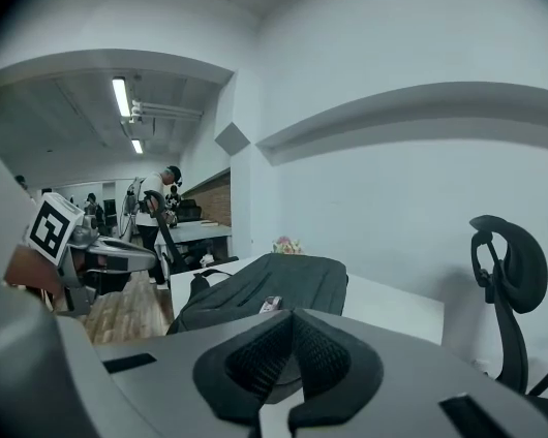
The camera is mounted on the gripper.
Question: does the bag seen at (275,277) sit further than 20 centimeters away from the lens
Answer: yes

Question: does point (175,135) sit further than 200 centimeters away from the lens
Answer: yes

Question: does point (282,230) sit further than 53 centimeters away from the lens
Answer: yes

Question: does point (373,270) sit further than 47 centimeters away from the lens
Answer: yes

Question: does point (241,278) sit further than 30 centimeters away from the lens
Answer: yes

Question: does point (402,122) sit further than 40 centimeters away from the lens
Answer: yes

